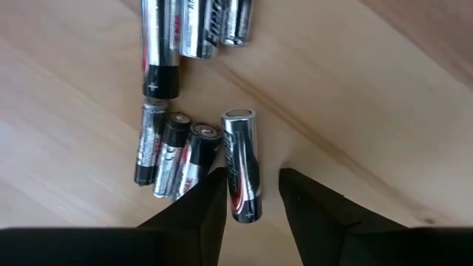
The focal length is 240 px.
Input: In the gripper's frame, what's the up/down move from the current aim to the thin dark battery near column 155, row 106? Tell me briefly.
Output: About 33 mm up.
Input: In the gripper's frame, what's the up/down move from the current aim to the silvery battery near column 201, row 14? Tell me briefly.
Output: About 66 mm up.
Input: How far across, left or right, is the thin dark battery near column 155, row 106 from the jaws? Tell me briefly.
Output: Close to 44 mm left.
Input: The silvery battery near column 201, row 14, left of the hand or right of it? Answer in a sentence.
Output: I'm going with left.
